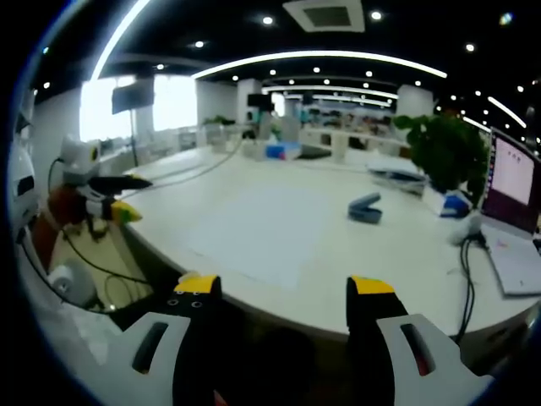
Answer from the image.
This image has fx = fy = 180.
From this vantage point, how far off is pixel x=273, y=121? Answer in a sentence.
Pixel x=273, y=121 is at a depth of 113.5 centimetres.

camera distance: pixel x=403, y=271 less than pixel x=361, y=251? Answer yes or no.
Yes.

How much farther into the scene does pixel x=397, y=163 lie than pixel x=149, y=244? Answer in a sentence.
From the viewpoint, pixel x=397, y=163 is farther than pixel x=149, y=244 by approximately 53.3 centimetres.

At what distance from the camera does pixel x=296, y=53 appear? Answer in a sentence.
The estimated depth of pixel x=296, y=53 from the camera is 310.9 centimetres.

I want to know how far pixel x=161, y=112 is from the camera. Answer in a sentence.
The estimated depth of pixel x=161, y=112 from the camera is 335.4 centimetres.

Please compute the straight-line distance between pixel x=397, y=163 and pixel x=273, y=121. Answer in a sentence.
In the real scene, pixel x=397, y=163 and pixel x=273, y=121 are separated by 81.8 centimetres, point to point.

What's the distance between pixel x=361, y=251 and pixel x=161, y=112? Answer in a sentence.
The direct distance between pixel x=361, y=251 and pixel x=161, y=112 works out to 489.1 centimetres.

